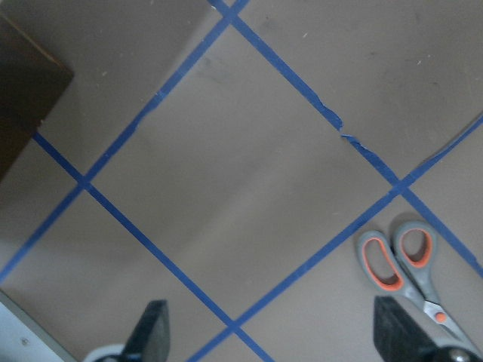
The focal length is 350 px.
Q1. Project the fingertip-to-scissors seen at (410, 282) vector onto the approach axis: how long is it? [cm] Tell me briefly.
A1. About 19.2 centimeters, forward only.

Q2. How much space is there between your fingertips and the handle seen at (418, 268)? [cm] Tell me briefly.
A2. The handle seen at (418, 268) is 25.4 centimeters away.

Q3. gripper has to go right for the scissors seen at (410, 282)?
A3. yes

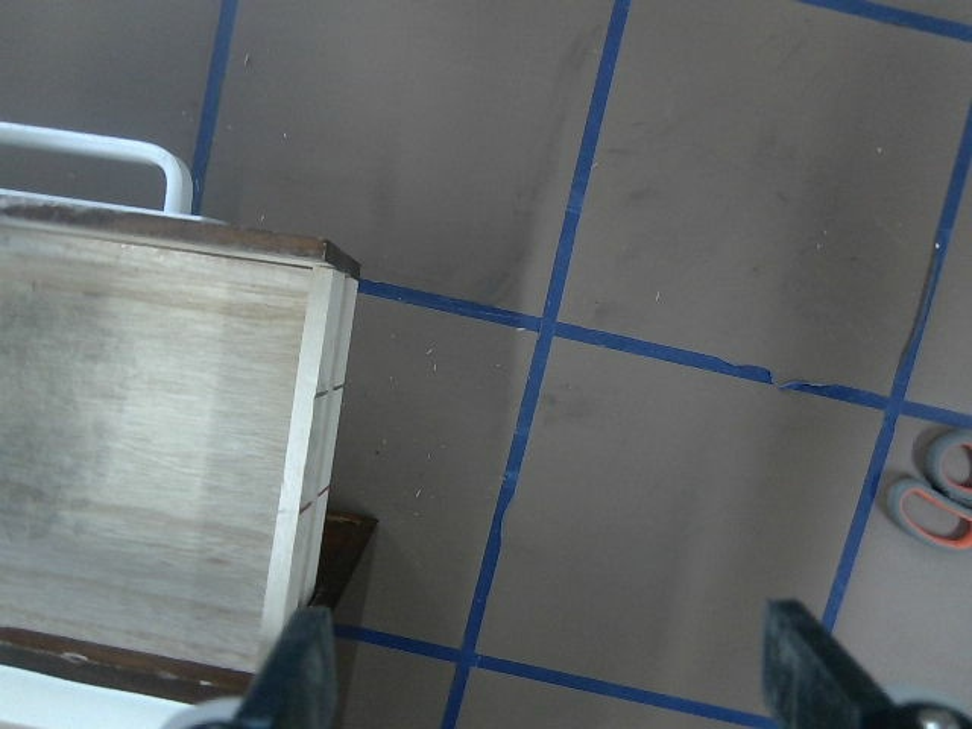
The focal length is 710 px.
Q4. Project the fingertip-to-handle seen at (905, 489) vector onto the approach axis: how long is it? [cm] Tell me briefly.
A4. About 30.8 centimeters, forward only.

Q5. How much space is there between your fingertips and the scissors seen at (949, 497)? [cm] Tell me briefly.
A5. The scissors seen at (949, 497) are 43.4 centimeters away.

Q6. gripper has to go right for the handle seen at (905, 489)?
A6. yes

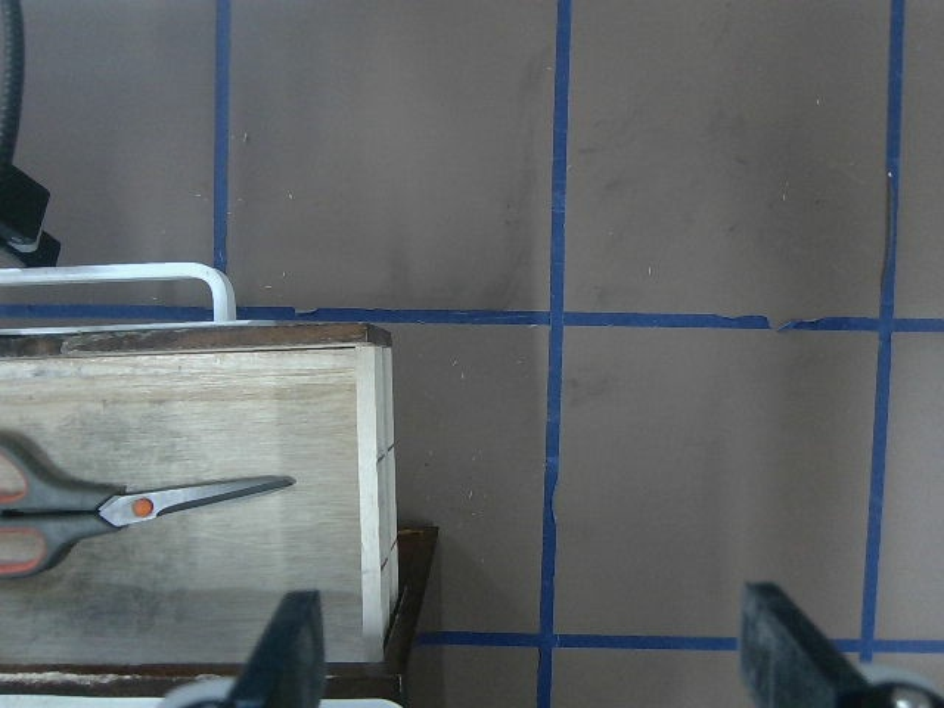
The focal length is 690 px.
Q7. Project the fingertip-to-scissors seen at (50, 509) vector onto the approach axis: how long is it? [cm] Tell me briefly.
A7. About 20.7 centimeters, forward only.

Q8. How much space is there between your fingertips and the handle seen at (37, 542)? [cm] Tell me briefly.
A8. The handle seen at (37, 542) is 32.5 centimeters away.

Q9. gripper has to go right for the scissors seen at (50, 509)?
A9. no

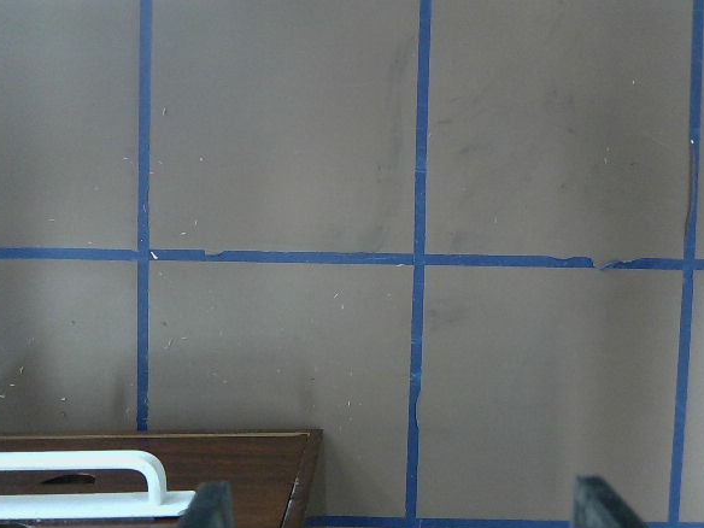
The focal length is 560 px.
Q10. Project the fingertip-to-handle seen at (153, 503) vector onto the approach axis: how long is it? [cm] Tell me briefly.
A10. About 18.7 centimeters, forward only.

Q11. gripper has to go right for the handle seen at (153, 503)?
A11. no

